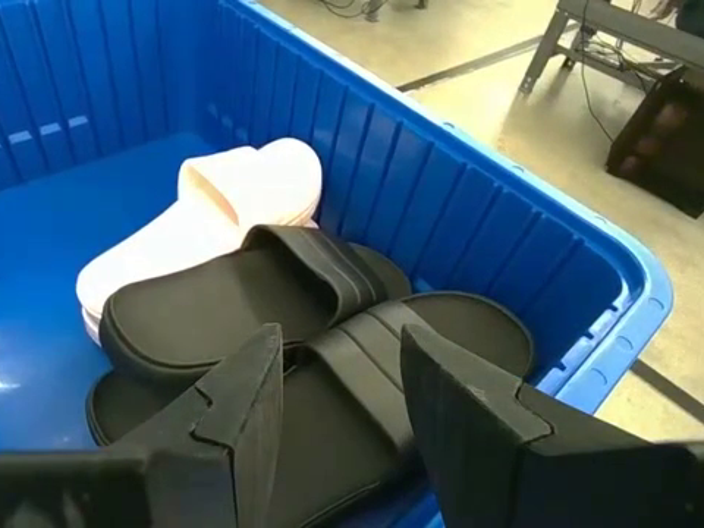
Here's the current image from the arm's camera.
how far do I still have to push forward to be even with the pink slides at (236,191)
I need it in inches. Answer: 11.6 in.
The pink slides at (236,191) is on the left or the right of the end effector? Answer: Left.
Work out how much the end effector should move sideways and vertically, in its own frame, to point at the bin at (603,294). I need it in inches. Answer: Right by 7.0 in; down by 2.8 in.
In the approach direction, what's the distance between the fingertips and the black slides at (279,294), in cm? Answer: 23.1 cm.
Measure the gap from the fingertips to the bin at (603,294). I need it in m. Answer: 0.264 m.
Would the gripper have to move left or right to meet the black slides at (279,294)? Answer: Left.
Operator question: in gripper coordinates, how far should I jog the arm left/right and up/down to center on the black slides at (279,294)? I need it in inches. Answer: Left by 1.2 in; down by 3.6 in.
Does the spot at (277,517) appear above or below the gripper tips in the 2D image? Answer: Below.
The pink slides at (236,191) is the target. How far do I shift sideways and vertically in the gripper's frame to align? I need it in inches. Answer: Left by 2.7 in; down by 1.1 in.
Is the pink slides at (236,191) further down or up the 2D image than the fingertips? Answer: Up.
